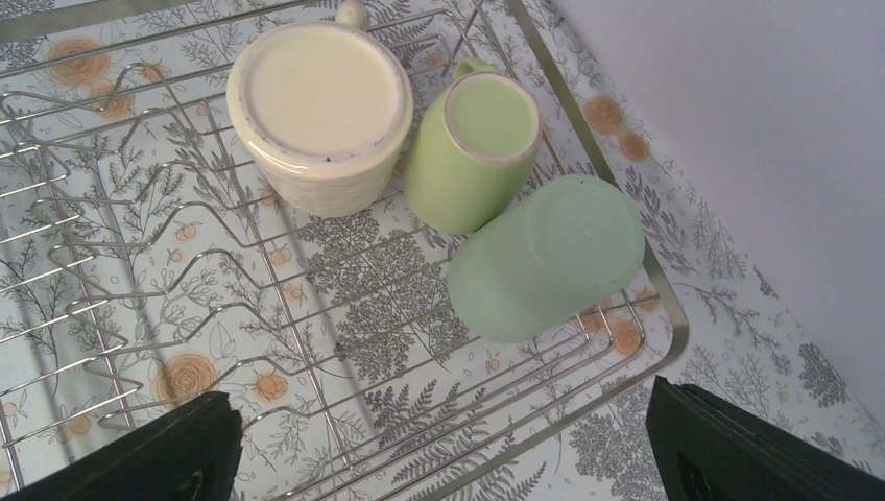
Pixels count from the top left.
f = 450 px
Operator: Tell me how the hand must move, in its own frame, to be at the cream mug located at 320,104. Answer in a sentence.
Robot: In the end effector's own frame, reaching the cream mug located at 320,104 takes a move of 3.0 inches left, 1.6 inches up and 7.3 inches forward.
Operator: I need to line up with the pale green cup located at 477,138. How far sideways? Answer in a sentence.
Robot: Lining my fingers up with the pale green cup located at 477,138 takes a sideways move of 0.4 inches right.
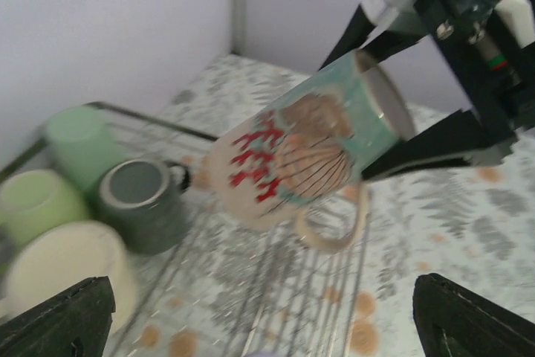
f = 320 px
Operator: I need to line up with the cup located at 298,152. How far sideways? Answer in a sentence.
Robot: Lining my fingers up with the cup located at 298,152 takes a sideways move of 1.0 inches right.
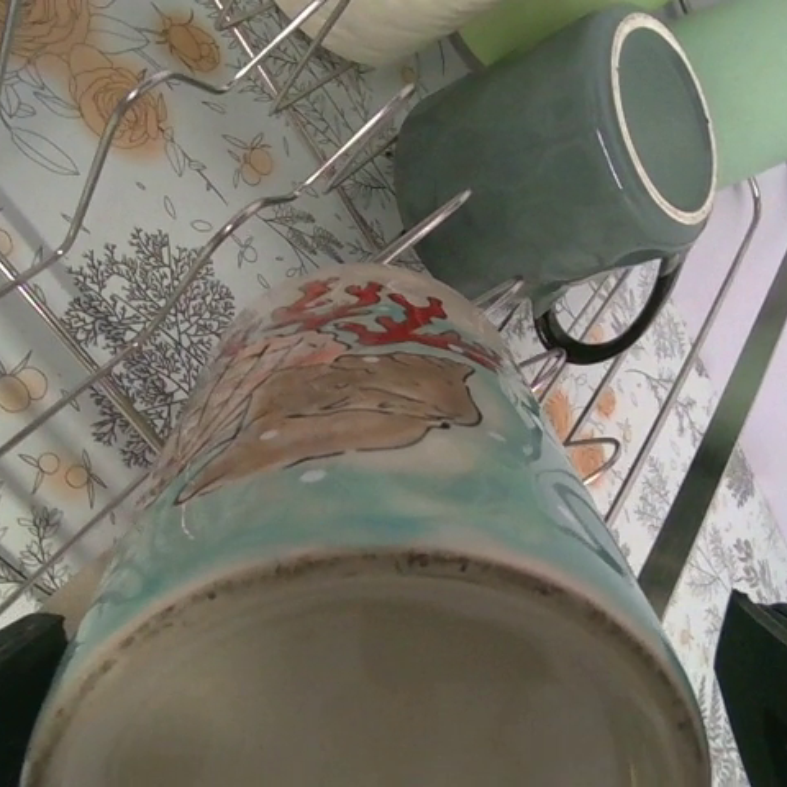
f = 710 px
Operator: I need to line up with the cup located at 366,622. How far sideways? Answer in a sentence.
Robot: Lining my fingers up with the cup located at 366,622 takes a sideways move of 0.2 inches left.
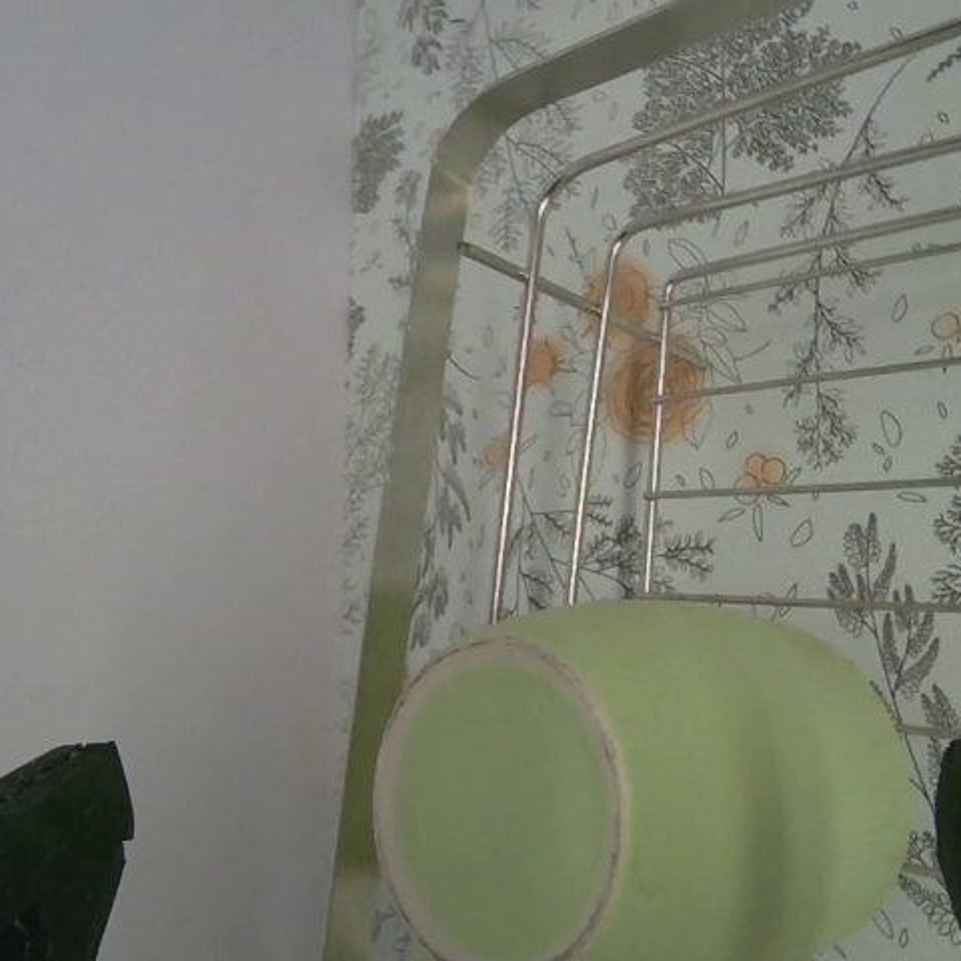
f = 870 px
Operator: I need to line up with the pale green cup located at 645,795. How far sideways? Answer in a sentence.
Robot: Lining my fingers up with the pale green cup located at 645,795 takes a sideways move of 0.7 inches right.
